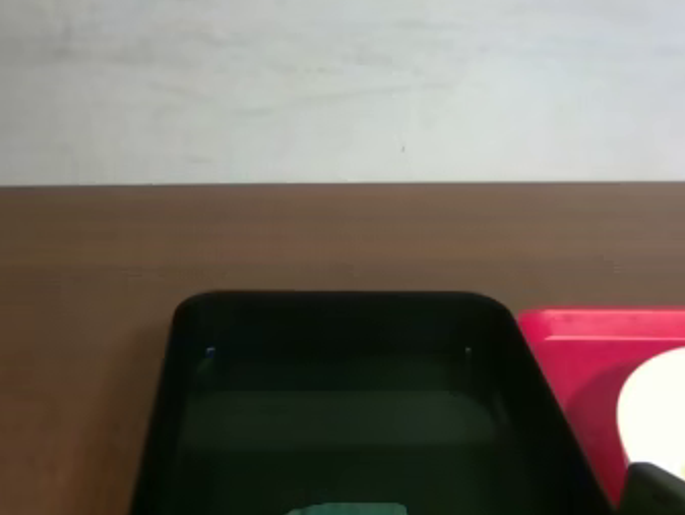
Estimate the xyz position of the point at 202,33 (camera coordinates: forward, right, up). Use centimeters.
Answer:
(56.1, -12.1, 19.2)

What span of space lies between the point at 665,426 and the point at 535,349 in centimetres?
8.6

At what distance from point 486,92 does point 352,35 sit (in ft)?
0.44

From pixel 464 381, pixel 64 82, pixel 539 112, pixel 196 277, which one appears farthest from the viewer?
pixel 539 112

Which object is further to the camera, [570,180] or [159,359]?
[570,180]

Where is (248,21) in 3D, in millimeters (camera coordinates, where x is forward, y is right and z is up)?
(561, -81, 201)

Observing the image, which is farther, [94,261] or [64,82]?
[64,82]

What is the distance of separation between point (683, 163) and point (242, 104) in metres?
0.43

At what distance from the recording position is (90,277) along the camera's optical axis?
18.35 inches

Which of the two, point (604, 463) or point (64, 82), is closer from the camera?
point (604, 463)

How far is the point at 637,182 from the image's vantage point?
67.5 cm

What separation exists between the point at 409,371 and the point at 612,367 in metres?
0.12

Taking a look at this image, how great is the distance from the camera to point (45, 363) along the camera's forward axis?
380mm

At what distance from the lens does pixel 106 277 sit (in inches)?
18.39

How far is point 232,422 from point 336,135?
345 mm

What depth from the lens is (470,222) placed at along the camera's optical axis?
1.884 feet

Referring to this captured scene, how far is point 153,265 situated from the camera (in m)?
0.48

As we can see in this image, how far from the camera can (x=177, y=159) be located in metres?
0.61

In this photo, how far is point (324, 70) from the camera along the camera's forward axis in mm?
588

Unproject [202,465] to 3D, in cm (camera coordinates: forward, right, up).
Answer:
(31.6, -6.9, -10.1)

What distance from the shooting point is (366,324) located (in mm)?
393

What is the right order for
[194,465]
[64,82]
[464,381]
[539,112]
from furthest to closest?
[539,112]
[64,82]
[464,381]
[194,465]

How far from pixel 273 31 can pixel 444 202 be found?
213mm
